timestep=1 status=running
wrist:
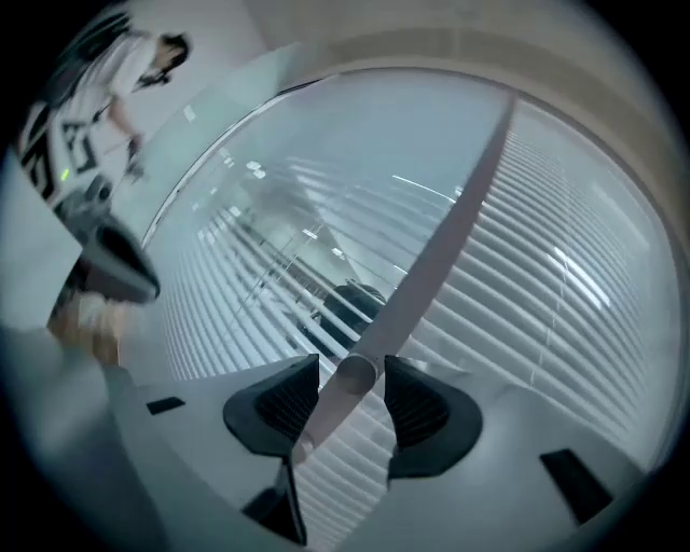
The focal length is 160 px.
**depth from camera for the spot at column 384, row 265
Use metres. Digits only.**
0.171

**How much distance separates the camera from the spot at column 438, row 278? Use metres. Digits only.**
0.134

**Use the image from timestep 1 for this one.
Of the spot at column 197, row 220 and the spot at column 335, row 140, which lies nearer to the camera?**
spot at column 335, row 140

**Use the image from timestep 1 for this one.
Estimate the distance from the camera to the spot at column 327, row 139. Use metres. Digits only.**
0.309

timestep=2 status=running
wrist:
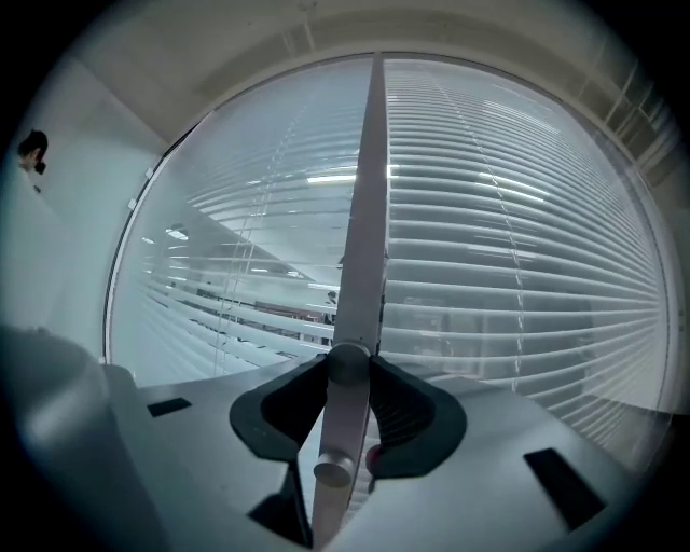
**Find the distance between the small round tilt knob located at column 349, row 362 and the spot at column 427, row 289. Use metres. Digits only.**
0.088

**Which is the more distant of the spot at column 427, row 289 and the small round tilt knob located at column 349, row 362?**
spot at column 427, row 289

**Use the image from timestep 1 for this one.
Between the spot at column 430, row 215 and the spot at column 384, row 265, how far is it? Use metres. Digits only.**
0.085

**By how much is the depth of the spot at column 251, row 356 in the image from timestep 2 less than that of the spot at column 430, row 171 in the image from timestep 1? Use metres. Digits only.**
0.039

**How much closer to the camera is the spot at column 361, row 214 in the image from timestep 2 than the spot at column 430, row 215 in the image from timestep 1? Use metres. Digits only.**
0.027

